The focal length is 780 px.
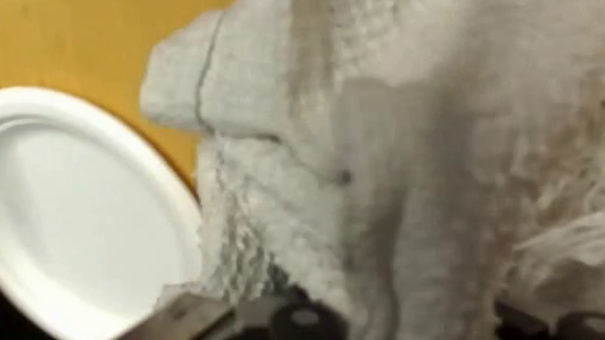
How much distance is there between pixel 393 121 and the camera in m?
0.127

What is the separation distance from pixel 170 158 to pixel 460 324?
0.835 ft

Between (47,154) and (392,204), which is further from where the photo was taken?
(47,154)

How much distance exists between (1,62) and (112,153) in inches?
3.07

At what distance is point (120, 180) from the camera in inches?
14.73

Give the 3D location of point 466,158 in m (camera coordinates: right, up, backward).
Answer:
(0.025, 0.002, -0.125)

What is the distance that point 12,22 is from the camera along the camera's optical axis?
1.198ft

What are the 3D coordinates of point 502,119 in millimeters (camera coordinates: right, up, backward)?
(30, 8, -125)

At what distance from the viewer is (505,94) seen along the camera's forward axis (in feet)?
0.419

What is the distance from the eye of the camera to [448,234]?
0.124m

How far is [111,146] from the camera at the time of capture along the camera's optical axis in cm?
35.2

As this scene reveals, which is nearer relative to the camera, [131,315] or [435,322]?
[435,322]

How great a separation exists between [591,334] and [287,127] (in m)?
0.057

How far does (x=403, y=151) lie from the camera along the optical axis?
0.415ft

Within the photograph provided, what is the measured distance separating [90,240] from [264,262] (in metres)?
0.288

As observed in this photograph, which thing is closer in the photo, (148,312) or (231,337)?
(231,337)

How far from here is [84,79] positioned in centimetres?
36.3

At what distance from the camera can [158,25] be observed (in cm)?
33.3

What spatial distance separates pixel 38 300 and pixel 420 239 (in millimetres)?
351

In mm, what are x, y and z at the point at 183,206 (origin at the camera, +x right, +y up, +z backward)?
(-55, -17, -350)
